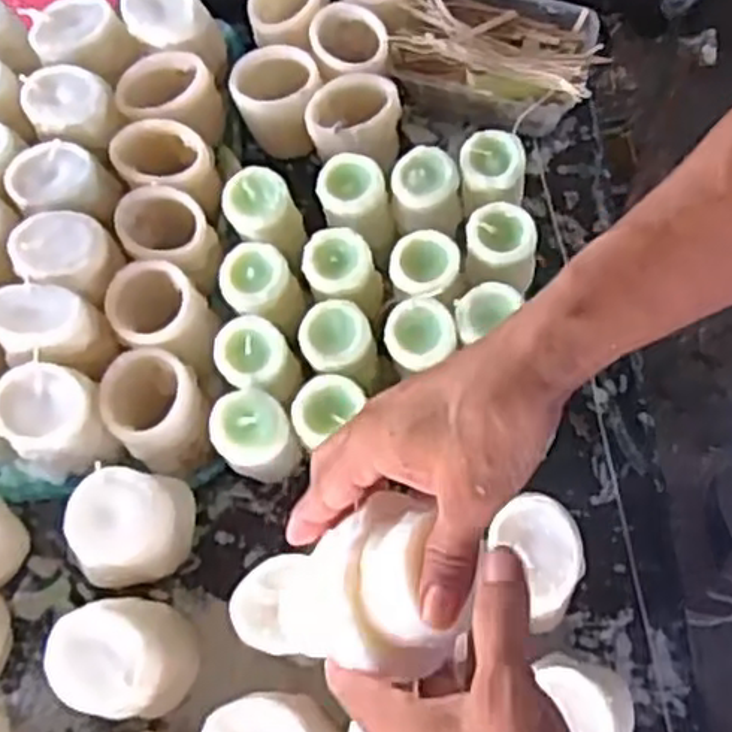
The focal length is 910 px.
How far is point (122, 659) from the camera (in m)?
0.568
